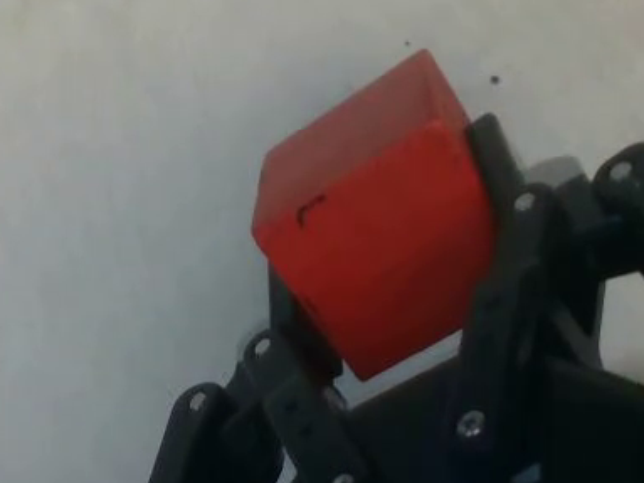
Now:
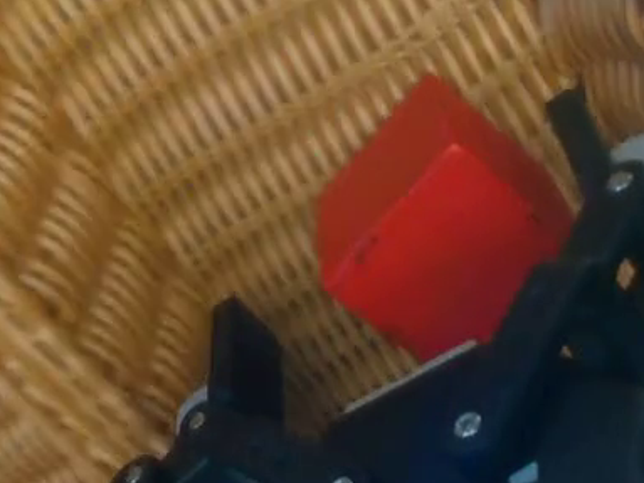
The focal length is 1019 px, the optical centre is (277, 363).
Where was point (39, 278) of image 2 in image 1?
out of view
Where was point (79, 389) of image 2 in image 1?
out of view
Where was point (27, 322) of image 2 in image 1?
out of view
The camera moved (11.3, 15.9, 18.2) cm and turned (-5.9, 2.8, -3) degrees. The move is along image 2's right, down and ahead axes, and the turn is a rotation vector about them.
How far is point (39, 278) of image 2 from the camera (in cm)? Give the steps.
Same point in image 1: out of view, so can't triangulate
Depth by eye ≈ 27.6 cm
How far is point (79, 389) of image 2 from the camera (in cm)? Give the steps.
Same point in image 1: out of view, so can't triangulate
Depth by eye ≈ 28.5 cm
